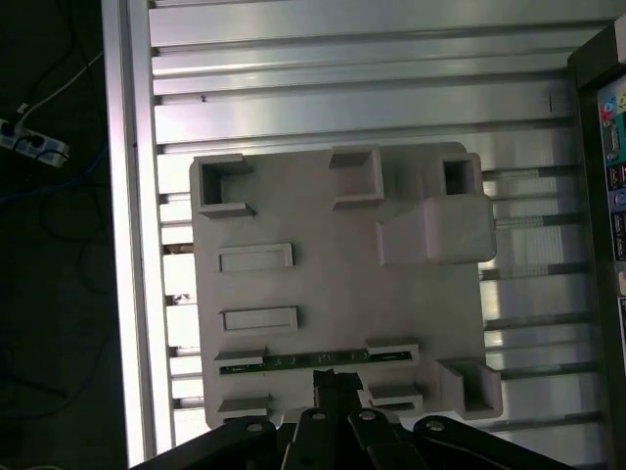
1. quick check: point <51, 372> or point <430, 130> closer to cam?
Point <430, 130>.
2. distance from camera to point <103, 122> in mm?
1128 millimetres.
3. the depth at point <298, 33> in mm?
311 millimetres.
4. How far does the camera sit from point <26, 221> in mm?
1109 millimetres.
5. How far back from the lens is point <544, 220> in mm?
309 millimetres.
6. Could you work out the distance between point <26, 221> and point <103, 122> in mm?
361 millimetres.
